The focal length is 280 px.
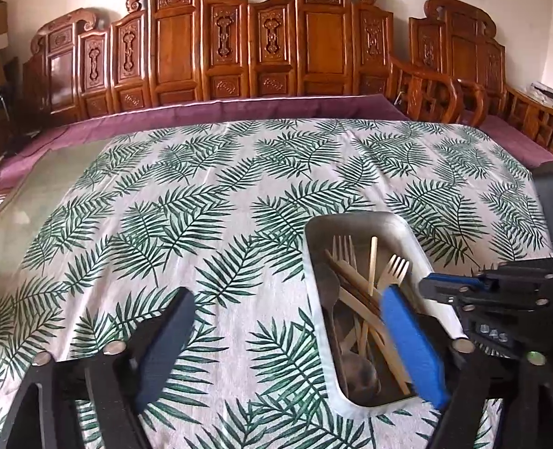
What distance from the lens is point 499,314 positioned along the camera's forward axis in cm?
12.3

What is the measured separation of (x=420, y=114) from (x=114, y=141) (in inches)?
42.26

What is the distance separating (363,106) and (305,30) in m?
0.469

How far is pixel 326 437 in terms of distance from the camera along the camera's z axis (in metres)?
0.185

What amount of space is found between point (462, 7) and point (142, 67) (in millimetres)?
1733

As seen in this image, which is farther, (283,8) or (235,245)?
(283,8)

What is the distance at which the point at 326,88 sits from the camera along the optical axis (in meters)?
1.215

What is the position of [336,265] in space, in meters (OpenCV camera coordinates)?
(0.066, 0.046, 0.303)

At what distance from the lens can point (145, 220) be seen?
39.3 cm

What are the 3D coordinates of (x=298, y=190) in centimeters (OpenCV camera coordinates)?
(3.5, -5.3, 44.4)

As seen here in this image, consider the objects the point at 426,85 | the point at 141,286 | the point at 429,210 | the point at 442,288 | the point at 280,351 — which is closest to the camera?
the point at 442,288

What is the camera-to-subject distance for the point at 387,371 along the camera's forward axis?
225mm

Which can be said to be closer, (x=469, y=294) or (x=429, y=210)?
(x=469, y=294)

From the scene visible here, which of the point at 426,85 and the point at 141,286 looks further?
the point at 426,85

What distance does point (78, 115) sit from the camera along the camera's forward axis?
1.177 meters

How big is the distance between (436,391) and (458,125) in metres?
0.902

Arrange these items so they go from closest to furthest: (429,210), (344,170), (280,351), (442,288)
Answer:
(442,288) < (280,351) < (429,210) < (344,170)

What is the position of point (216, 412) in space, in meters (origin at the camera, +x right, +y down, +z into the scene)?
(-0.054, 0.165, 0.204)

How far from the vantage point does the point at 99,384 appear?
6.1 centimetres

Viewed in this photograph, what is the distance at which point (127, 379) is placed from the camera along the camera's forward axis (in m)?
0.069

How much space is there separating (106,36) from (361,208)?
1.493 metres

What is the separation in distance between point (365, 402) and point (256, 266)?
194mm

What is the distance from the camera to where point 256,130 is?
0.628 m
